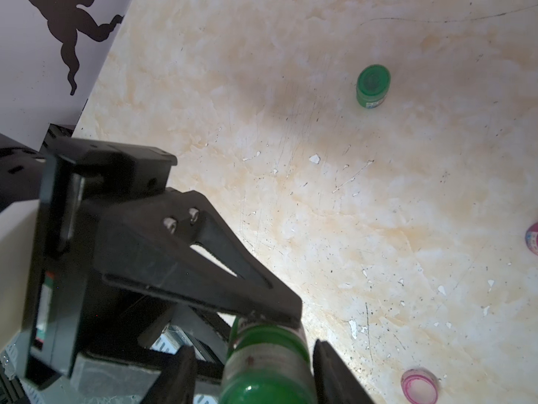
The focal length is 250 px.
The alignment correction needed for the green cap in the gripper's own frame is 13 cm to the right and 9 cm up.
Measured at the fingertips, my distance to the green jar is 2 cm.
